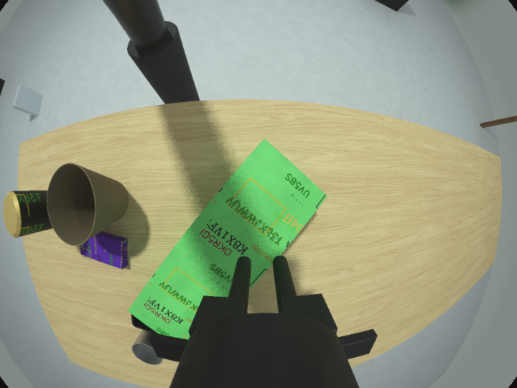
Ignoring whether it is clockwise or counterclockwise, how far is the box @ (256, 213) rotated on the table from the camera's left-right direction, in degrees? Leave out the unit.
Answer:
50
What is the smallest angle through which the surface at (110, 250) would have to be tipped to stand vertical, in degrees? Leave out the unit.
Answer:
90
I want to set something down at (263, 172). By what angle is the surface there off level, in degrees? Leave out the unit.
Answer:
0
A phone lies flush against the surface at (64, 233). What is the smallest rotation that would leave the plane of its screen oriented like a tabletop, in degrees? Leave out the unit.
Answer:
82
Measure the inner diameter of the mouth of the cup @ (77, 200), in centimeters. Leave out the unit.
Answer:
8.5
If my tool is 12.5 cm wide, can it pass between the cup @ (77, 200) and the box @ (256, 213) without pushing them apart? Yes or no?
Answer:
no
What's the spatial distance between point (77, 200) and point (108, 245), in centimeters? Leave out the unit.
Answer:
7.6
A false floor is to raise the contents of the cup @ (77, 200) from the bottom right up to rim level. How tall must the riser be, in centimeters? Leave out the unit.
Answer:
9.0
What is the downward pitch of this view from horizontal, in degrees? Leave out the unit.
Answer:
82
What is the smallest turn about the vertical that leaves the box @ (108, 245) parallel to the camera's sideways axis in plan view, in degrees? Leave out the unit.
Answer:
9
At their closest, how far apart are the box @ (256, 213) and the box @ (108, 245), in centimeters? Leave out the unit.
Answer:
4.2
